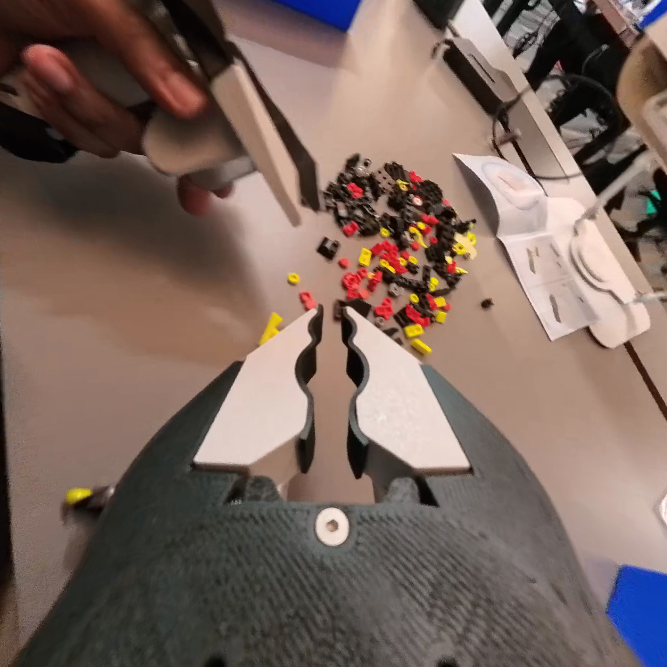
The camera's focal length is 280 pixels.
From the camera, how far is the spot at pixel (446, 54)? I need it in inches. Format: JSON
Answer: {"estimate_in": 17.3}
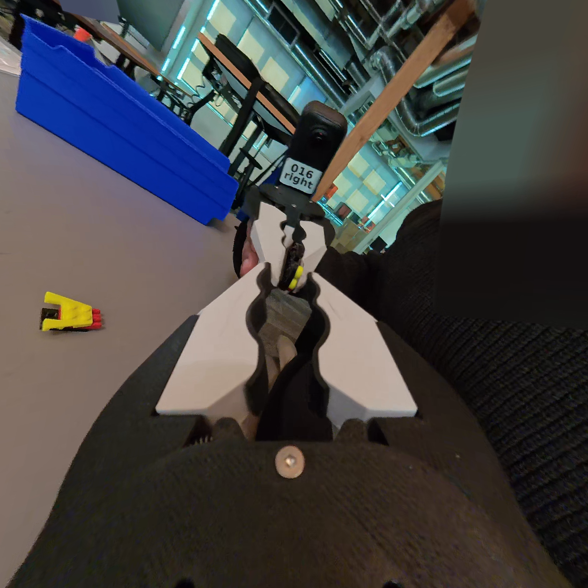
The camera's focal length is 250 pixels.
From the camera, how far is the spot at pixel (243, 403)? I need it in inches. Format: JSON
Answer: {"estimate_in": 2.7}
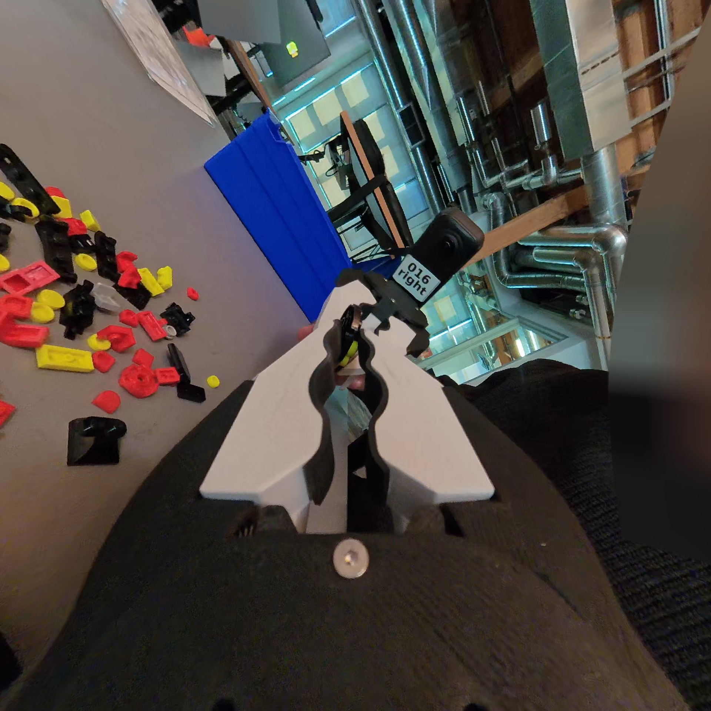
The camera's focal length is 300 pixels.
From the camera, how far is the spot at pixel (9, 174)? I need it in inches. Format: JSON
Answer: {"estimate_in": 5.0}
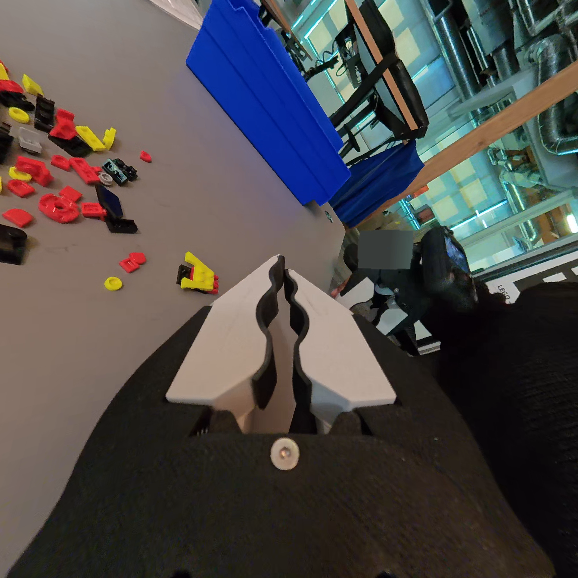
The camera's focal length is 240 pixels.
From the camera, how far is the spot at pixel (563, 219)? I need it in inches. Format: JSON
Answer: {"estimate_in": 125.8}
